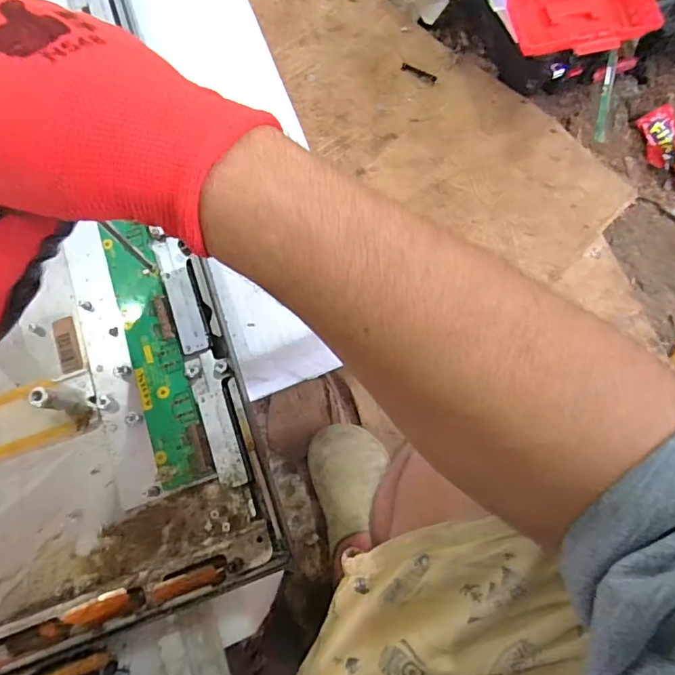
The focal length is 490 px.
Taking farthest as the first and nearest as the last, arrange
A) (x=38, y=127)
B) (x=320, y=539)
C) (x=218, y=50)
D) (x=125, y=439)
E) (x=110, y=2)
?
(x=320, y=539), (x=218, y=50), (x=110, y=2), (x=125, y=439), (x=38, y=127)

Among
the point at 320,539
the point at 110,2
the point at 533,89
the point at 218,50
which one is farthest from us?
the point at 533,89

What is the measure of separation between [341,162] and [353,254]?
68.7cm

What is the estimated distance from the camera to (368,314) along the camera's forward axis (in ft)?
0.607

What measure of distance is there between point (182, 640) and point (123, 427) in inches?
6.85

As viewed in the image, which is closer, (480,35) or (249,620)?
(249,620)

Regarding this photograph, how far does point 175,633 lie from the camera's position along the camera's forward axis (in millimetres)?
409

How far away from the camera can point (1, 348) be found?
1.416 ft

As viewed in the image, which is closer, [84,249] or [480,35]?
[84,249]

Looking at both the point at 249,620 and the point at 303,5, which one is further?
the point at 303,5

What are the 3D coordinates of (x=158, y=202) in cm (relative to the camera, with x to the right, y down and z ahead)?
(-6.5, -4.9, 17.5)

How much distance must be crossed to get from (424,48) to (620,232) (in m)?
0.473

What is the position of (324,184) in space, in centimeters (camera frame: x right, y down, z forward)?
(-0.5, -5.8, 18.1)

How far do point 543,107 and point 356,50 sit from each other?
0.356 m

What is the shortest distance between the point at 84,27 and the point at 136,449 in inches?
12.56

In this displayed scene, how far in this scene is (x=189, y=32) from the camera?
58.0 centimetres

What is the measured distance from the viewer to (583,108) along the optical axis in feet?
2.729

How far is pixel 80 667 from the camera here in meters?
0.388

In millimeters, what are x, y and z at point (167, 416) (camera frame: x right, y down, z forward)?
(-142, 64, 412)

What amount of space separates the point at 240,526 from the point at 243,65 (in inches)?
22.14

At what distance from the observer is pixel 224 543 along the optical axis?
40.1 centimetres

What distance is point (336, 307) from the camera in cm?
18.6

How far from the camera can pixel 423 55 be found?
87.2 cm
